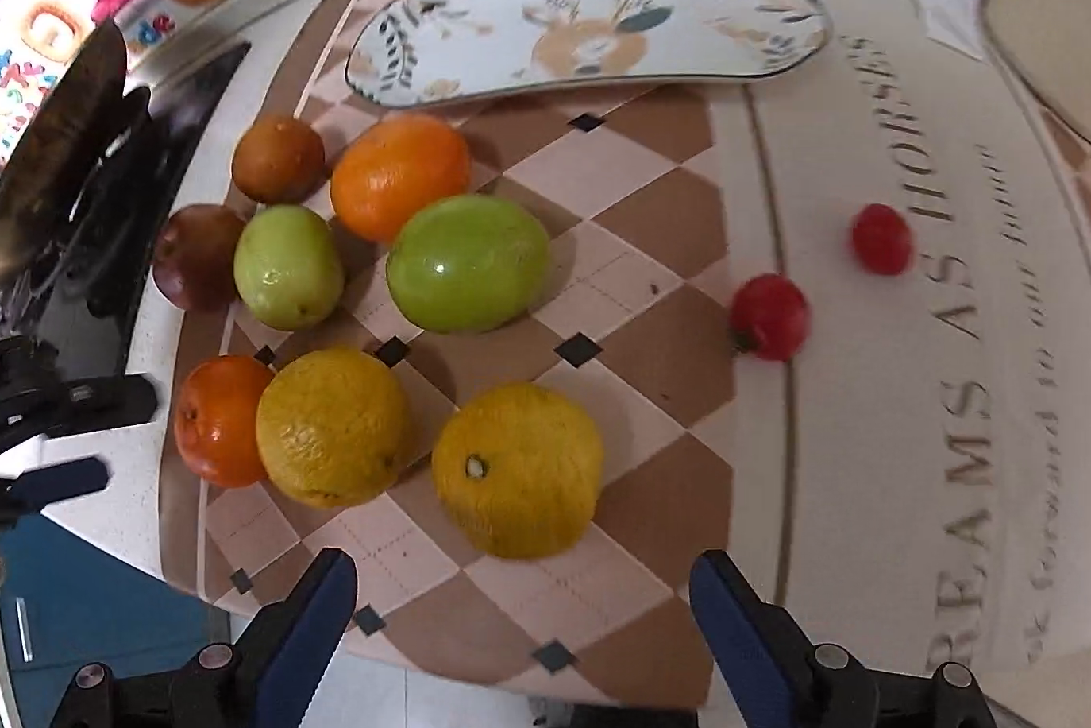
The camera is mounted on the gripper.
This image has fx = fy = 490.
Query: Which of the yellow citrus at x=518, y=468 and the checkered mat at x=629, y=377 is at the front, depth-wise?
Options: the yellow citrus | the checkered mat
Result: the yellow citrus
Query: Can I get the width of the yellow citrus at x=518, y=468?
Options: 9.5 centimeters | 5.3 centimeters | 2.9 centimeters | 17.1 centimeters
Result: 5.3 centimeters
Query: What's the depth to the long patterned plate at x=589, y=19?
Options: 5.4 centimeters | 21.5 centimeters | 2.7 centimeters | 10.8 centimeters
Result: 21.5 centimeters
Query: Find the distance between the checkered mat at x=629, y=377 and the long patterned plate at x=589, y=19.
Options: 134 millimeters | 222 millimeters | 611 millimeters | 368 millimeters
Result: 222 millimeters
